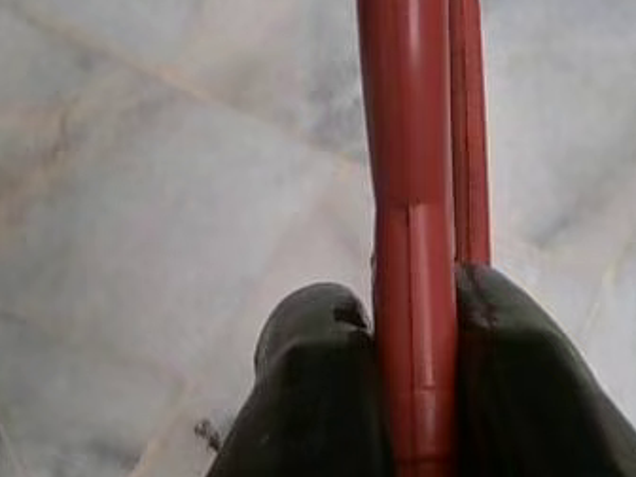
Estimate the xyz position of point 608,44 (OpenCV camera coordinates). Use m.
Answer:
(0.250, -0.165, 0.688)

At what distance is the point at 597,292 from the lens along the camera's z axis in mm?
662

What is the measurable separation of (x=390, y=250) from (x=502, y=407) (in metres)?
0.019

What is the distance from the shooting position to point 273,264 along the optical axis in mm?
641

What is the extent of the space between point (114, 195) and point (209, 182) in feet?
0.264

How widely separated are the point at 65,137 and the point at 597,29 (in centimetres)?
46.5

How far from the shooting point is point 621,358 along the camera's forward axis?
2.158 ft

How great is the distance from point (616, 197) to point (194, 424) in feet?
1.327

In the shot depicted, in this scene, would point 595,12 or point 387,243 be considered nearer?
point 387,243

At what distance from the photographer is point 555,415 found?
6.3cm

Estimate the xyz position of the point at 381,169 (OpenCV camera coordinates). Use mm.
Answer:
(6, -7, 78)

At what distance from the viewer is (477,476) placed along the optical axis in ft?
0.216

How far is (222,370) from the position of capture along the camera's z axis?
2.057ft

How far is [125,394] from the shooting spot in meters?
0.621

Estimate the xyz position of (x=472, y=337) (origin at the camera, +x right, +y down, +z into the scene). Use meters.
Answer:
(0.015, 0.010, 0.075)

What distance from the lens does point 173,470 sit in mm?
614

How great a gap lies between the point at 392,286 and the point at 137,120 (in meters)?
0.606

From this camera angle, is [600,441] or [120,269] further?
[120,269]

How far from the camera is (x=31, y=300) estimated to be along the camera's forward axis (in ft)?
2.056

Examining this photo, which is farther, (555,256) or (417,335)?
(555,256)
